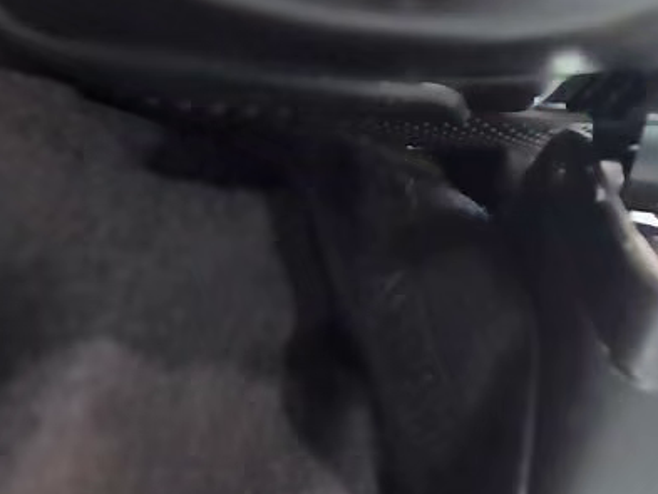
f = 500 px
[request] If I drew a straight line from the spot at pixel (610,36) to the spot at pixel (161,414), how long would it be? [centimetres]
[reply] 5.6 centimetres
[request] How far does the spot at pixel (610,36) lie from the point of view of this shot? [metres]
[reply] 0.046 metres
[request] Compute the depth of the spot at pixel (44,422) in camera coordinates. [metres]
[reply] 0.047 metres
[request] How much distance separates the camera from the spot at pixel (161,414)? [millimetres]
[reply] 48 millimetres
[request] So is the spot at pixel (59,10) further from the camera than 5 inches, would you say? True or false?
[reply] False
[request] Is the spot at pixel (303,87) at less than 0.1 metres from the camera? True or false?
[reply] True
